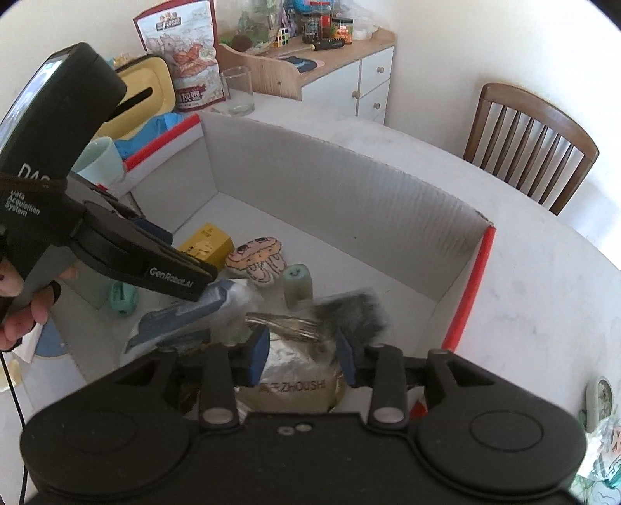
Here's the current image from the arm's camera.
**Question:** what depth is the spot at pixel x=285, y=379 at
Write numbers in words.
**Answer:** Seventeen centimetres.

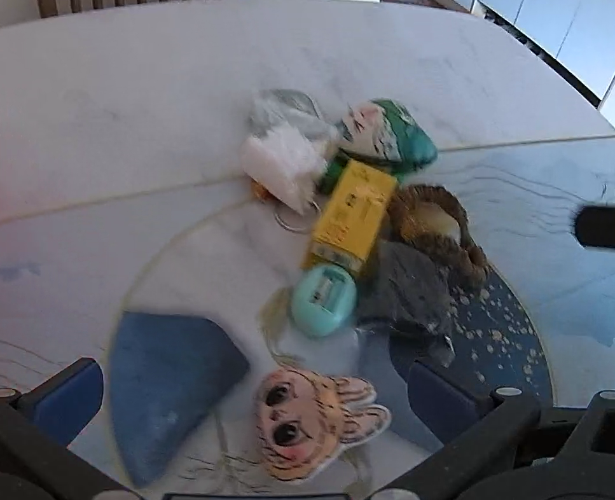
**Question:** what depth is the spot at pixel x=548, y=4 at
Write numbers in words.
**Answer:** One hundred ninety-one centimetres.

